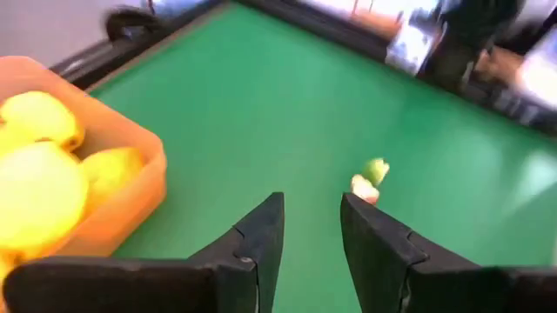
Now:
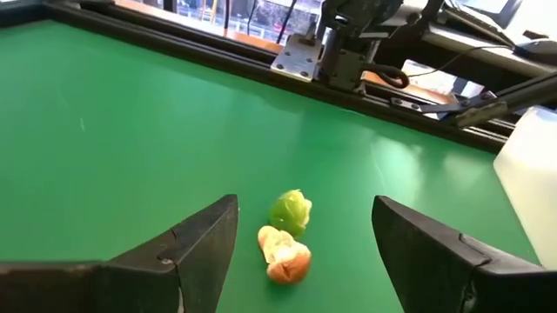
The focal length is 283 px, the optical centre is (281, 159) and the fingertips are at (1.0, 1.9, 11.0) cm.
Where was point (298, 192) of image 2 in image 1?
[380, 159]
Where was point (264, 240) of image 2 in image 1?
[354, 185]
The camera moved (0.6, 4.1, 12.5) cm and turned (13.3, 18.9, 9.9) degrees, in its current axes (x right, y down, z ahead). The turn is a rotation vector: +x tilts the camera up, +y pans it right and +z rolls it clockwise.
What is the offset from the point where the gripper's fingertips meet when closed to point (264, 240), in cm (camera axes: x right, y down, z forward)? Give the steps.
Same point in image 1: (354, 185)
Lens distortion: small
Without the rotation = (354, 185) rotated by (-13.3, -18.9, -9.9) degrees = (269, 247)
Parallax in y = 247 - 240 = 7 px, too small to triangulate
Depth ≈ 15.7 cm
Right of the camera = (x - centre x) * depth / focal length = (264 - 281) * 15.7 / 283 = -0.9 cm
Down from the camera = (y - centre y) * depth / focal length = (240 - 159) * 15.7 / 283 = 4.5 cm
From the fingertips = (right, down, depth) - fingertips = (-0.9, 4.5, 15.7) - (1.0, 1.9, 11.0) = (-1.9, 2.6, 4.7) cm
Is that point where the fingertips would close? no
